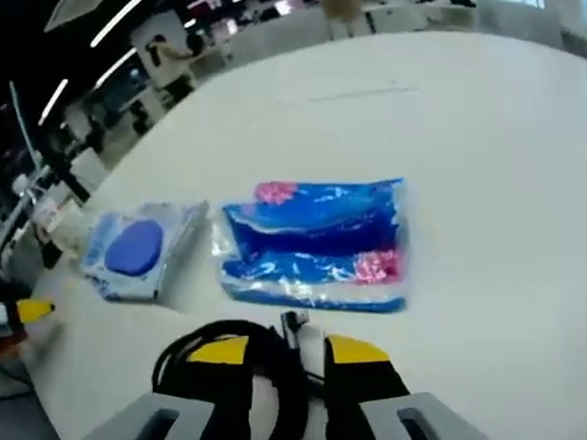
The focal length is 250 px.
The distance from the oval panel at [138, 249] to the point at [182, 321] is 116 mm.
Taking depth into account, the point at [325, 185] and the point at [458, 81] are 314 mm apart.
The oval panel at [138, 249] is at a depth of 239 mm.
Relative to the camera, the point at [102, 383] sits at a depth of 146 mm.
